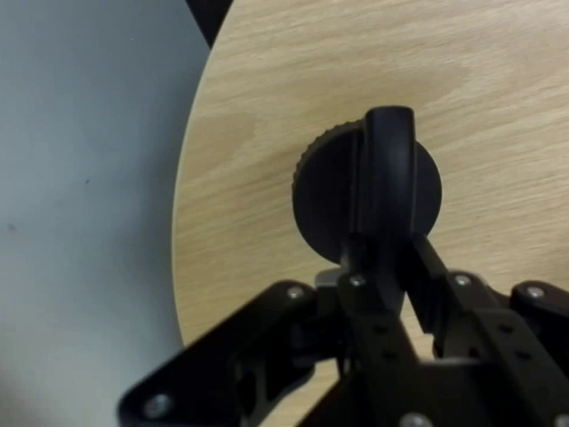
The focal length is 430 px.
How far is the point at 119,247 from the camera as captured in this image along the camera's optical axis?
0.377 metres

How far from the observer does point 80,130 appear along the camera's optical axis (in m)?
0.391

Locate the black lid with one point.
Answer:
[324,196]

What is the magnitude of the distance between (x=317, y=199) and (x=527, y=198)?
0.498 feet

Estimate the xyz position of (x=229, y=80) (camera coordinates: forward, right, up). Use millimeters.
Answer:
(256, -32, 78)

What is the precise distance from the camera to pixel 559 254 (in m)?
0.276

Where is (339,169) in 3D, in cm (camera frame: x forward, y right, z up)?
(19.5, 2.5, 2.0)

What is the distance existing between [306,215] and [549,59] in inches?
6.44

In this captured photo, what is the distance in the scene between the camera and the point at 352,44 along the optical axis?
0.794 ft

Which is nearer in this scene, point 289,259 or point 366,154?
point 366,154

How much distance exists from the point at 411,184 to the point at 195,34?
0.785 metres

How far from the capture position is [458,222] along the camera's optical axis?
0.277 metres

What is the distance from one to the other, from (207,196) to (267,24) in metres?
0.112

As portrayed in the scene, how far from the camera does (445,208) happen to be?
0.898ft

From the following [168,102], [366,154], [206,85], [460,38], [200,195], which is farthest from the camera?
[168,102]

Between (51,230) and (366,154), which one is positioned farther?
(51,230)

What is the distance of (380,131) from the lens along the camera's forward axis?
0.149 metres

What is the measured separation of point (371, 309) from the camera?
0.354 feet
